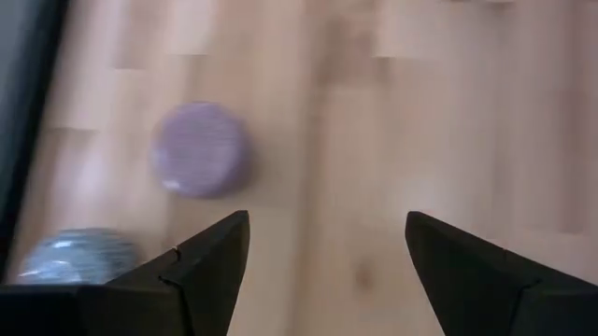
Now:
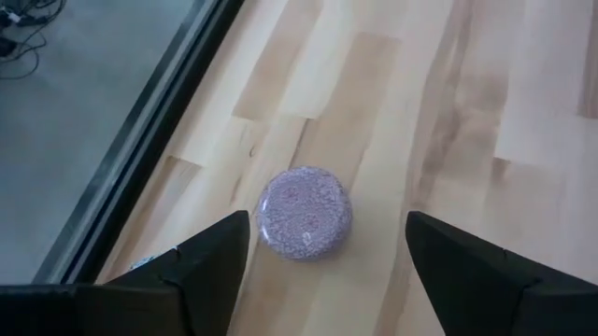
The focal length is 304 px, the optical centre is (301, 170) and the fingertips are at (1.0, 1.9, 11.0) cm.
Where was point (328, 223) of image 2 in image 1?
[227, 158]
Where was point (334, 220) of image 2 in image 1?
[232, 154]
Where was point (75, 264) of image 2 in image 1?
out of view
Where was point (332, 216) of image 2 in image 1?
[230, 150]
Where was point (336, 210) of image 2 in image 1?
[234, 144]
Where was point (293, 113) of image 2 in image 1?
[178, 52]
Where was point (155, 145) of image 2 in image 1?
[29, 119]
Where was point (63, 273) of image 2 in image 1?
out of view
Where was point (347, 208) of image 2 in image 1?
[244, 139]
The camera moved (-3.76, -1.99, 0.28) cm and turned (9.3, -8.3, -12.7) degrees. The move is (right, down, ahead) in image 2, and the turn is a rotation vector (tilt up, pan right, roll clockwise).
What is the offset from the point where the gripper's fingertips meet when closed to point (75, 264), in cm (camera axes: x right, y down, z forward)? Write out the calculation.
Match in image 1: out of view, so can't triangulate
Estimated depth ~ 24.8 cm
Right of the camera ~ -18.8 cm
Down from the camera ~ 7.8 cm
From the fingertips = (right, down, depth) - fingertips = (-18.8, 7.8, 24.8) - (1.0, 1.9, 11.0) = (-19.8, 5.9, 13.8) cm
If I closed now, would that point be between the fingertips? no
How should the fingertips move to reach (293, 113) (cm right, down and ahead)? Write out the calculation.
Match in image 1: (178, 52)
Lens distortion: small
Without the rotation = (178, 52) rotated by (-9.3, 8.3, 12.7) degrees = (252, 92)
Disparity in x = 252 - 293 = -41 px
Pixels from centre = 252 - 301 = -49 px
Depth = (focal length * move right - pixels from centre * move ahead) / disparity = (304 * (-3.76) - (-49) * 0.28) / (-41) = (-1143.04 - (-13.72)) / (-41) = -1129.32 / (-41) = 27.5 cm
Right of the camera = (x - centre x) * depth / focal length = (293 - 301) * 27.5 / 304 = -0.7 cm
Down from the camera = (y - centre y) * depth / focal length = (113 - 170) * 27.5 / 304 = -5.2 cm
From the fingertips = (right, down, depth) - fingertips = (-0.7, -5.2, 27.5) - (1.0, 1.9, 11.0) = (-1.7, -7.1, 16.5) cm
If I closed now, would that point be between the fingertips? no
